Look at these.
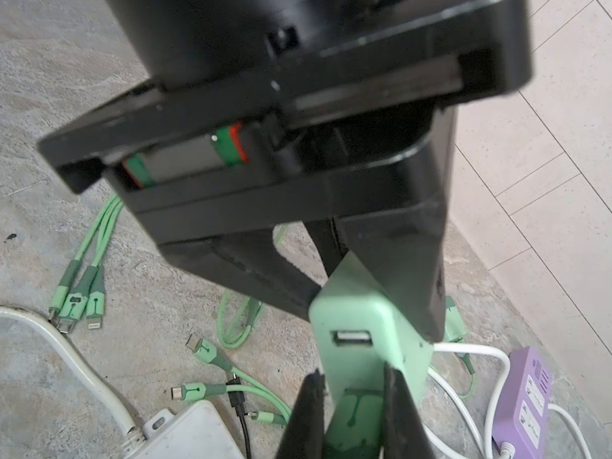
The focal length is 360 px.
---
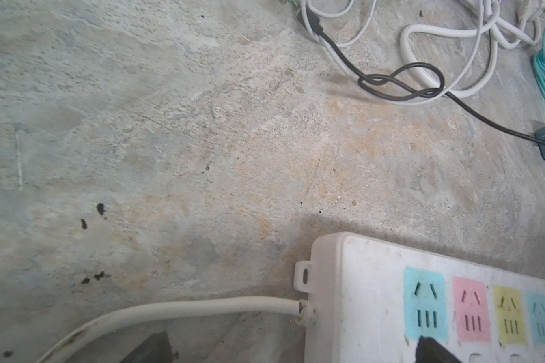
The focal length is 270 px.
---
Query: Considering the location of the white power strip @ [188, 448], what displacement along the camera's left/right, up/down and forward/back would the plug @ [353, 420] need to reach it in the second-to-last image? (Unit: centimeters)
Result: 9.3 cm to the left; 9.2 cm down; 12.8 cm forward.
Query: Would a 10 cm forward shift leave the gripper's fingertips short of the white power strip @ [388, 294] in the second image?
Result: No.
